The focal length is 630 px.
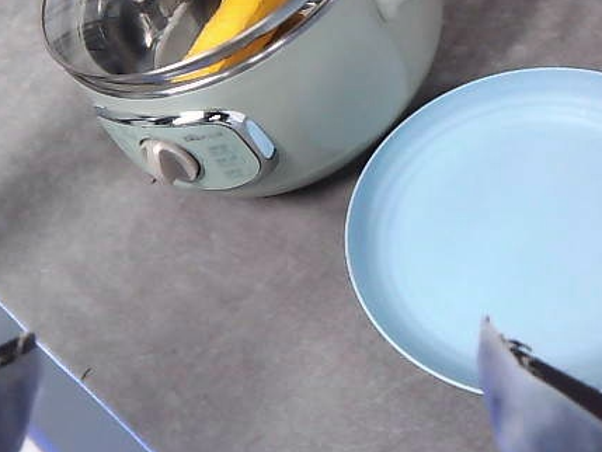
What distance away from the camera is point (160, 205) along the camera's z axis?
0.49 meters

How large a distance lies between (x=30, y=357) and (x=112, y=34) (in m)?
0.37

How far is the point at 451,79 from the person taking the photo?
1.448 feet

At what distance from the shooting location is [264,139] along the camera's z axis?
1.199 ft

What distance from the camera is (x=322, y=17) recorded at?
1.077ft

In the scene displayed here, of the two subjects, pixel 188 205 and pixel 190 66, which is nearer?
pixel 190 66

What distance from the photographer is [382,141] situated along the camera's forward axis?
1.429 feet

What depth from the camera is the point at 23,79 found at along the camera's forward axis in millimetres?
634

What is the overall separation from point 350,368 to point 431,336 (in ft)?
0.17

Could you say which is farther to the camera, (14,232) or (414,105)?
(14,232)

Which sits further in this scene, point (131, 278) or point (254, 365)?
point (131, 278)

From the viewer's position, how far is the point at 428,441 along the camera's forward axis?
341mm

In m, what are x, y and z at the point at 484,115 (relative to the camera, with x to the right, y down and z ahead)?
(0.115, -0.069, 0.405)

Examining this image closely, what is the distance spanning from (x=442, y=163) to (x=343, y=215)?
7.2 centimetres

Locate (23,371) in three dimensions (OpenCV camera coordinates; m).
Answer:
(-0.051, 0.027, 0.114)

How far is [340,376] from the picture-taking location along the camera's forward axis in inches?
14.76

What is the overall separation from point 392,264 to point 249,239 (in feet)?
0.35
